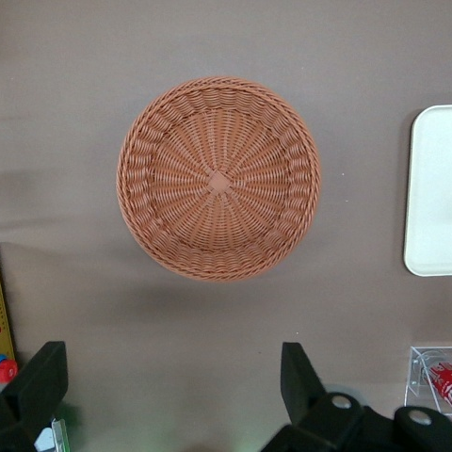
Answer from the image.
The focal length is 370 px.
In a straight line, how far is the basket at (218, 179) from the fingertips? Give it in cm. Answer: The gap is 42.7cm.
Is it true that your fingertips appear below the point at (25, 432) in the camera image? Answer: No.
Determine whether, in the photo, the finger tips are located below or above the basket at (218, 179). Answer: The finger tips appear below the basket at (218, 179) in the photo.
